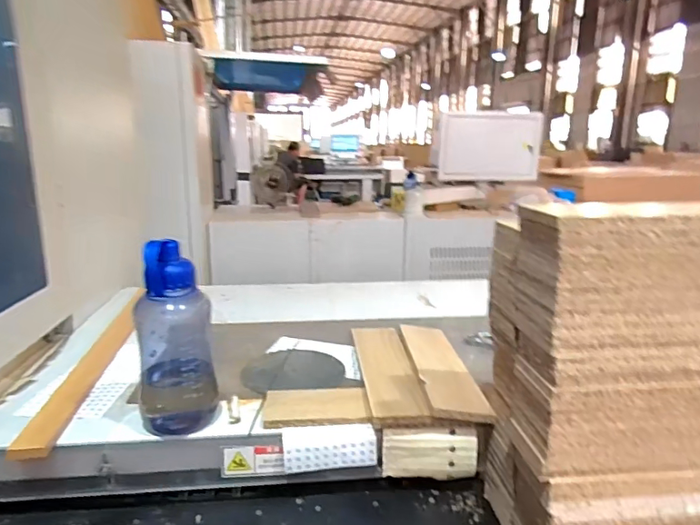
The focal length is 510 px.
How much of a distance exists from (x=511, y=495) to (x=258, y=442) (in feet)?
1.135

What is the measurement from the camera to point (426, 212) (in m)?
2.718

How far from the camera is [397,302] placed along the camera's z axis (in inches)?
49.45

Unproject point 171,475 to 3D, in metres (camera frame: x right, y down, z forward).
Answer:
(-0.252, 0.300, 0.711)

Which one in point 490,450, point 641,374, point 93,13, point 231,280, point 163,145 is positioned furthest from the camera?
point 231,280

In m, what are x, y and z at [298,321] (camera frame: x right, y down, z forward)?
(-0.114, 0.132, 1.123)

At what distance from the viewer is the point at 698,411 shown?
552 millimetres

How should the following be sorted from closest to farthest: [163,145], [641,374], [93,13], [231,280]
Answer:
[641,374], [93,13], [163,145], [231,280]

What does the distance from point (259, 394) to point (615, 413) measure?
20.11 inches

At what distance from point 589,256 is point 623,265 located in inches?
1.48

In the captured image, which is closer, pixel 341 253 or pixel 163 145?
pixel 163 145

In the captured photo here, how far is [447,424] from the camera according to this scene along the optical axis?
723mm

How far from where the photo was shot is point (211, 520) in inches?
27.35

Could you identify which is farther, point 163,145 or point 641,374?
point 163,145

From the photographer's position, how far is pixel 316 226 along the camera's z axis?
8.345 ft

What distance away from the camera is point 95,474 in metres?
0.690

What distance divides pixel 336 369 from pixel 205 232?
174.7 centimetres

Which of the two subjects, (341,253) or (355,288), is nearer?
(355,288)

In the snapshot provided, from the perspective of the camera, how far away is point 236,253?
2505 mm

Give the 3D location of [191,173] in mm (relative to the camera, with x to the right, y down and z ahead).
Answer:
(-709, -396, 2258)

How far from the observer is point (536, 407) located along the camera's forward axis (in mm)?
560

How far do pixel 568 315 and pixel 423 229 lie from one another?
83.14 inches

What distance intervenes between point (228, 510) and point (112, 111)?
1.222m
